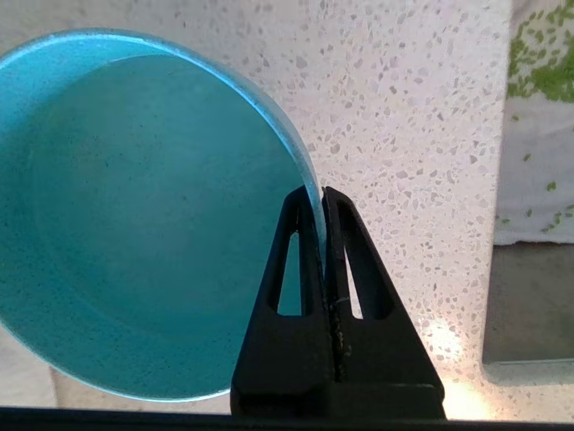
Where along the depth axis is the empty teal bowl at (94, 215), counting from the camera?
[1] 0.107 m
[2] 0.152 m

2

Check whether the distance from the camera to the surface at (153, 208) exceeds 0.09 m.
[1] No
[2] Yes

2

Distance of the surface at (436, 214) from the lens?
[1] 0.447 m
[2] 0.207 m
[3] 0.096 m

2

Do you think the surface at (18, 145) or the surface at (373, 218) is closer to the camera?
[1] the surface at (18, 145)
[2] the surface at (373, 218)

1

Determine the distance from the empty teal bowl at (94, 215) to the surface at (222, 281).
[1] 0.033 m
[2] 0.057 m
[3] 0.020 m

2

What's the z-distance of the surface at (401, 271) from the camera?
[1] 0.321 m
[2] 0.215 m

2

